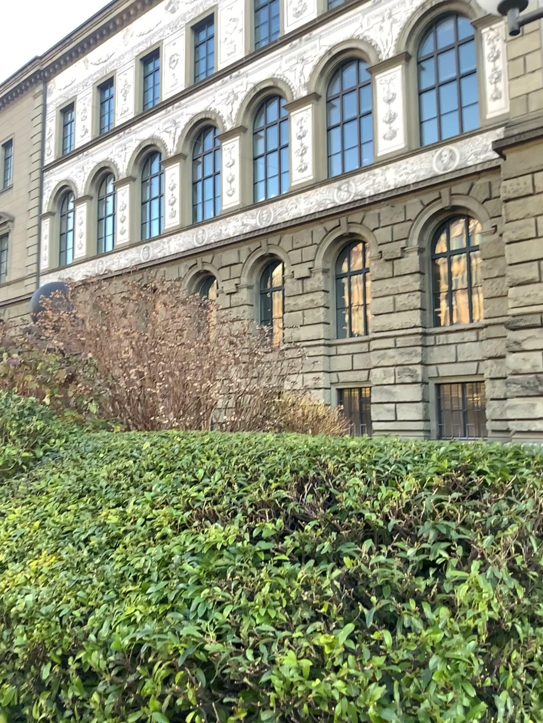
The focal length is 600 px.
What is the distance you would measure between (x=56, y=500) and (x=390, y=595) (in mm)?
2522

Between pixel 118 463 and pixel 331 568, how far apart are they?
212cm

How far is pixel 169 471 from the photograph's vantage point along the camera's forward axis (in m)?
3.88

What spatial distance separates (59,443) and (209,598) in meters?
2.83

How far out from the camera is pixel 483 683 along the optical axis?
6.20 ft

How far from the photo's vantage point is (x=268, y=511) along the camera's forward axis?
10.0 ft

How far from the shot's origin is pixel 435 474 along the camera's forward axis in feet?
9.83

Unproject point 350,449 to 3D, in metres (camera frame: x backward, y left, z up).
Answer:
(-3.70, -0.50, -0.59)

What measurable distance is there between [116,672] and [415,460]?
1.77 m

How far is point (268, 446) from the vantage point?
4.00 m

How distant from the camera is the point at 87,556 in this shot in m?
3.20

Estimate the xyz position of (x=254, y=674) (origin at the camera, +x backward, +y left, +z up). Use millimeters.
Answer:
(-2070, 54, -1109)

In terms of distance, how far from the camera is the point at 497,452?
3.11m

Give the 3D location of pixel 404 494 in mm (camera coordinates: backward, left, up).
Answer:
(-2777, -620, -651)

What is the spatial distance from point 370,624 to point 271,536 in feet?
2.73

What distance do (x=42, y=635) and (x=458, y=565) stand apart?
1940 mm

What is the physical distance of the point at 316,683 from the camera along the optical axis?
1915 millimetres

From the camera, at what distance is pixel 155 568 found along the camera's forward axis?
2863 mm
